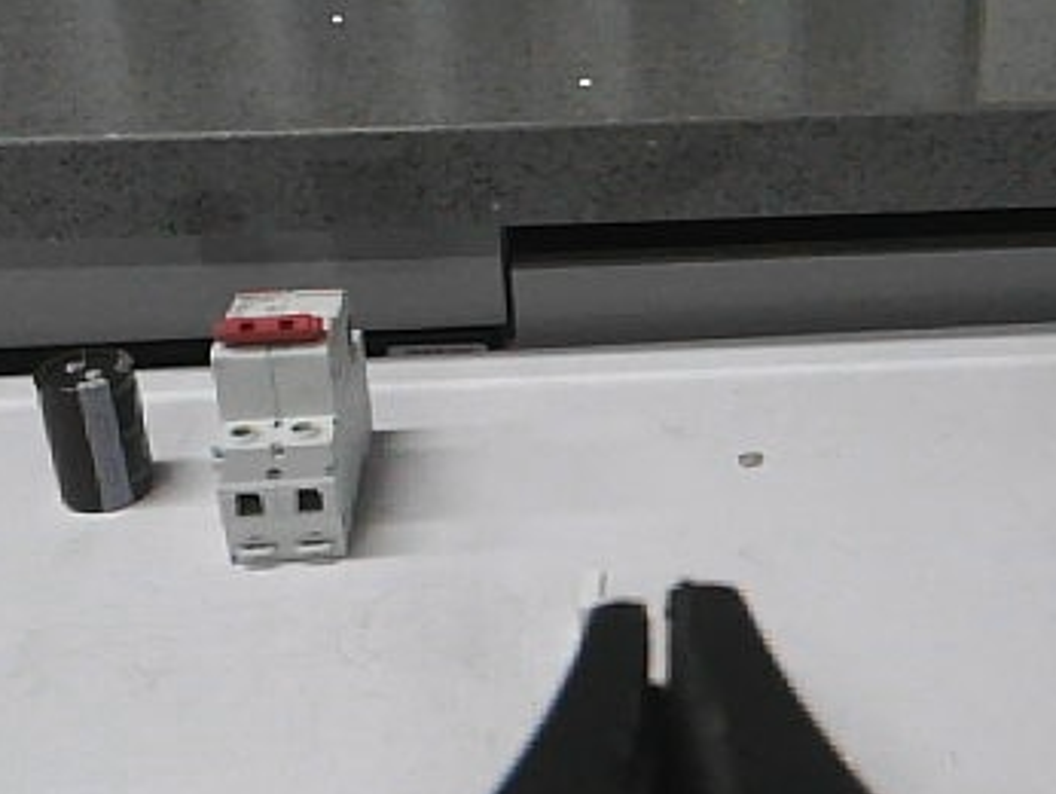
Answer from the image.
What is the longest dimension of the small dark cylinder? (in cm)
5.2 cm
